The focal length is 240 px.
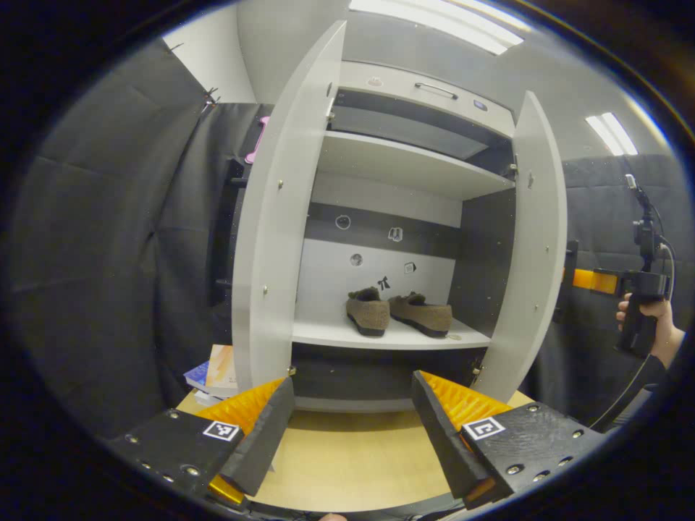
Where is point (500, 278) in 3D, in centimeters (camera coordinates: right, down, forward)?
(43.5, 5.8, 55.1)

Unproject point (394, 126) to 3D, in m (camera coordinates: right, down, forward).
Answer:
(0.144, -0.464, 0.582)

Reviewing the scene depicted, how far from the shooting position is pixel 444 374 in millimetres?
634

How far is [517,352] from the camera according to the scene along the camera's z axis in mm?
401

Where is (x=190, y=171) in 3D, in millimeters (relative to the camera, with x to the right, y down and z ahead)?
(-781, -509, 876)

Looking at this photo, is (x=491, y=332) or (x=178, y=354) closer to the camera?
(x=491, y=332)

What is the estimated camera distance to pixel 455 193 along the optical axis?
683 millimetres

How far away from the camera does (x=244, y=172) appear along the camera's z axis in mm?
937

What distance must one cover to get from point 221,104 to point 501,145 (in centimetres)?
137.9

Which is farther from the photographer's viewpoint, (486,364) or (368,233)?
(368,233)

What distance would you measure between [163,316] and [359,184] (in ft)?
3.807

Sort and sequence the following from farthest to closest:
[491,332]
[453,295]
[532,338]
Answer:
1. [453,295]
2. [491,332]
3. [532,338]

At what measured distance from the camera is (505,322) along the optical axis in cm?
47.8

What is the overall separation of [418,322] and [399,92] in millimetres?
683

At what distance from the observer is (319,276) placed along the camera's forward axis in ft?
2.288

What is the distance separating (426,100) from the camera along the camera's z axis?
0.439 metres

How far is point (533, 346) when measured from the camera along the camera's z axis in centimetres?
35.9

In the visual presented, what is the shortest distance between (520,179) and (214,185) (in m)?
1.206

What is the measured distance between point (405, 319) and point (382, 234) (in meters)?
0.302

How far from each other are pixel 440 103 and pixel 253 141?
89.0 centimetres

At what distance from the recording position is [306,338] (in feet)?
1.527

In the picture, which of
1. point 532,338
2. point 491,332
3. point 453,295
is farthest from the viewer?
point 453,295

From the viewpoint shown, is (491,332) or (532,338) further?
(491,332)
